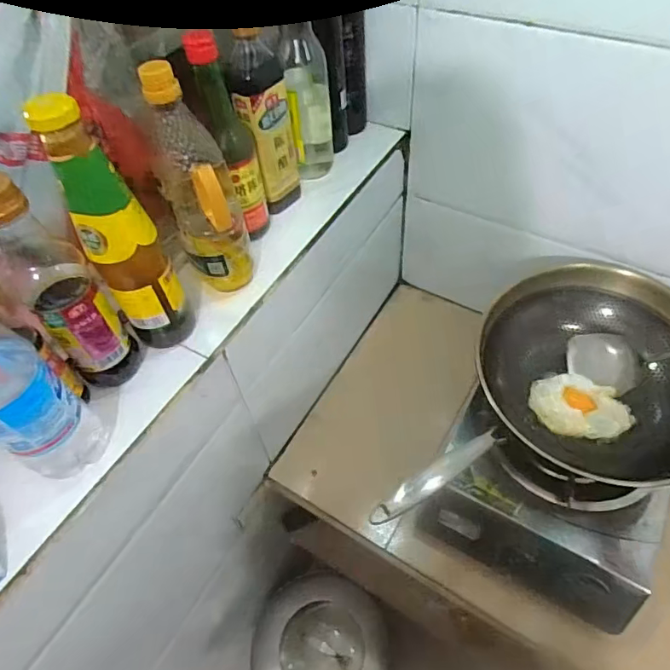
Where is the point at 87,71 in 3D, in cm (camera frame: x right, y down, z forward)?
(-24.1, -25.7, 48.4)

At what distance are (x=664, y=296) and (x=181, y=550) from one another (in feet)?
2.427

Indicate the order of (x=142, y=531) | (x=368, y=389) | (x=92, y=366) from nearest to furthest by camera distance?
(x=92, y=366)
(x=142, y=531)
(x=368, y=389)

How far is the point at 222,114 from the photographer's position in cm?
54.3

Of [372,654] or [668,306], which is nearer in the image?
[668,306]

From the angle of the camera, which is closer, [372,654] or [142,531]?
[142,531]

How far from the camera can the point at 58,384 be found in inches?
16.50

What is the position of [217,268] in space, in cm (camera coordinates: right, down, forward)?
(-13.4, -7.6, 56.7)

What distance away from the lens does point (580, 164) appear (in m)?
0.741

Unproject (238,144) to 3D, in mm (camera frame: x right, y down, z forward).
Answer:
(-110, -217, 565)

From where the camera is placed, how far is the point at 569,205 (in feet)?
2.590

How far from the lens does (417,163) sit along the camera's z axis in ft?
2.796

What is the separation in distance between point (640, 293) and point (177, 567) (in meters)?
0.735

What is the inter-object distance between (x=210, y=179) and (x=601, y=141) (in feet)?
1.828

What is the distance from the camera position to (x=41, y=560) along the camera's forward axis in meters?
0.453

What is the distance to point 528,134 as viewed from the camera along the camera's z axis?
756mm

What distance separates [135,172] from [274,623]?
0.988 meters

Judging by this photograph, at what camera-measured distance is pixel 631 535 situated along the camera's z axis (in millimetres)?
639

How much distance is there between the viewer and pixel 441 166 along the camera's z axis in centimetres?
84.7

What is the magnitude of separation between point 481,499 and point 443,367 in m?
0.308

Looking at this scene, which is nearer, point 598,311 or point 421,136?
point 598,311

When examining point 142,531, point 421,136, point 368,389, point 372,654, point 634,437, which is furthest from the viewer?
point 372,654

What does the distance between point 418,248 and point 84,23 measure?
646 mm
